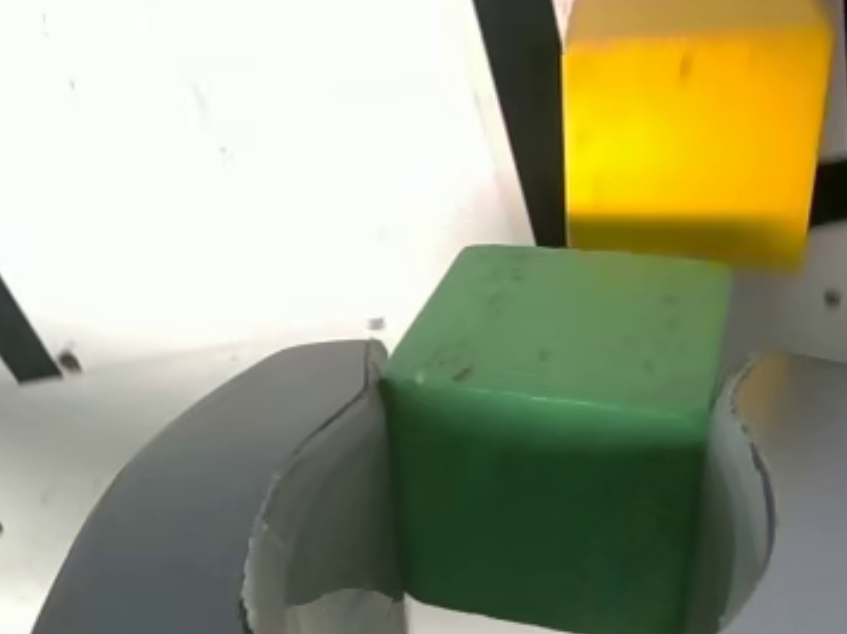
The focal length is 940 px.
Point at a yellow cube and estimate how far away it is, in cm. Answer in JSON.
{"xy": [697, 68], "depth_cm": 14.3}
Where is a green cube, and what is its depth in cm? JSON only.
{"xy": [553, 522], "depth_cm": 12.0}
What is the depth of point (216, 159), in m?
0.26
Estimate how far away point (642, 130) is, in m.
0.15
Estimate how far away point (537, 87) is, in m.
0.23
